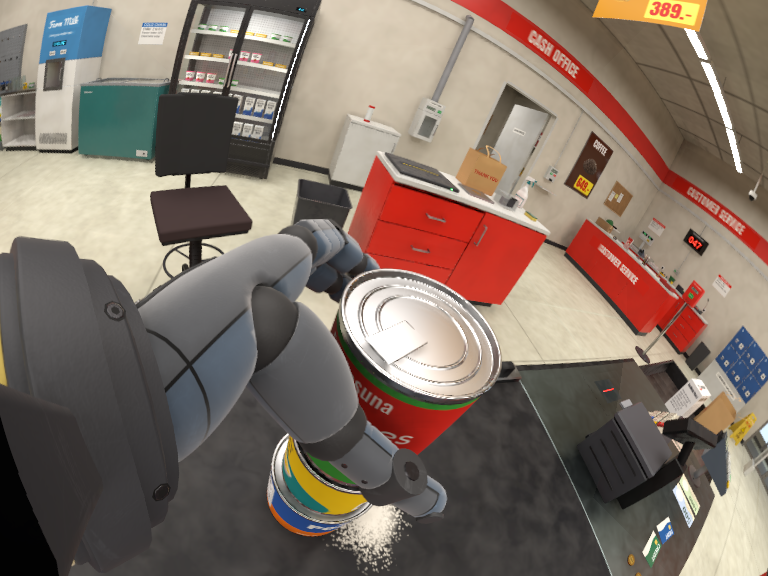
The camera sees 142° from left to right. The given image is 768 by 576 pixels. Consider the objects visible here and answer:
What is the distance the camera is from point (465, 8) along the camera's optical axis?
261.4cm

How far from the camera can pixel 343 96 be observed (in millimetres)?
3179

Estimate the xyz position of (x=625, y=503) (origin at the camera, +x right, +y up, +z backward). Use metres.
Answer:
(0.495, -0.442, -0.386)

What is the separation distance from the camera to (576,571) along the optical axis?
0.904ft

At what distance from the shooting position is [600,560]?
29.1 cm

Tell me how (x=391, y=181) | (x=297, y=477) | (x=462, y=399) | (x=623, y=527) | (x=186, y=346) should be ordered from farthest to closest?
1. (x=391, y=181)
2. (x=623, y=527)
3. (x=297, y=477)
4. (x=462, y=399)
5. (x=186, y=346)

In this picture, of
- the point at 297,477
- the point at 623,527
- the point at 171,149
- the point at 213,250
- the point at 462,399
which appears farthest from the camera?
the point at 213,250

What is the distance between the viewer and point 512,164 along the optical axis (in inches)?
184.50

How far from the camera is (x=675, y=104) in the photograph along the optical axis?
3.321 meters

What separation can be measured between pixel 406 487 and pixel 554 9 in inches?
207.86

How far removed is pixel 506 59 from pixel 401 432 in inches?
182.15

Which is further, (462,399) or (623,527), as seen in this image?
(623,527)

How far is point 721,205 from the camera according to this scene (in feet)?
11.767

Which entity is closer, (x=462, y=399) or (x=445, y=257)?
(x=462, y=399)

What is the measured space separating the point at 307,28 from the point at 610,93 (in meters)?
4.878

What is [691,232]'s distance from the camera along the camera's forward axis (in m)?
4.328

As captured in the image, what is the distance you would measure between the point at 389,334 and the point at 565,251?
6.794 metres

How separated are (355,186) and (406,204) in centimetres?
211.9

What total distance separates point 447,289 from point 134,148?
3794 mm

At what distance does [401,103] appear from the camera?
132.76 inches

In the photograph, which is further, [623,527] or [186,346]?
[623,527]

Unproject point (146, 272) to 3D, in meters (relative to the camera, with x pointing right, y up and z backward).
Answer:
(-1.423, 0.093, -1.476)

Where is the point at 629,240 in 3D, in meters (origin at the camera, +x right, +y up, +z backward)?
(4.156, 0.804, -4.054)
